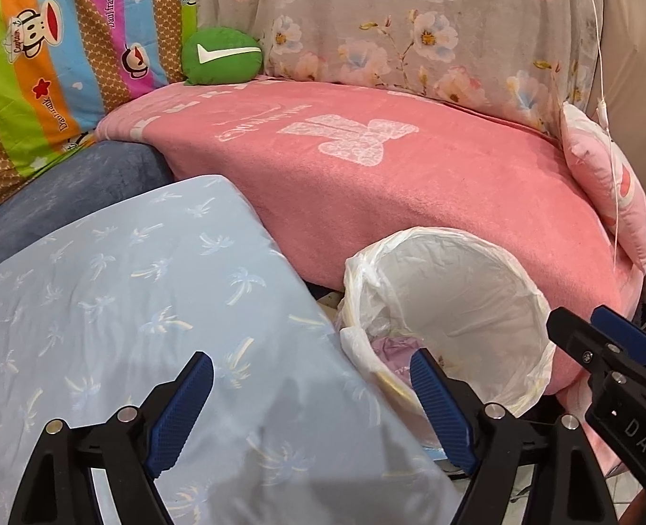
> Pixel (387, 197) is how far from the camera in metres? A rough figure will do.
0.39 meters
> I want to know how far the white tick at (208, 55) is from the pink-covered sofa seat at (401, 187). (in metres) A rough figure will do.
1.08 meters
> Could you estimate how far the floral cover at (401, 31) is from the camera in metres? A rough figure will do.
0.70 meters
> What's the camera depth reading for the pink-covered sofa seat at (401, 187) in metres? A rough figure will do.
0.39 meters
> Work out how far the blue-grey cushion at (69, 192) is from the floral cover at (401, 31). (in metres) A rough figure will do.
1.06 meters
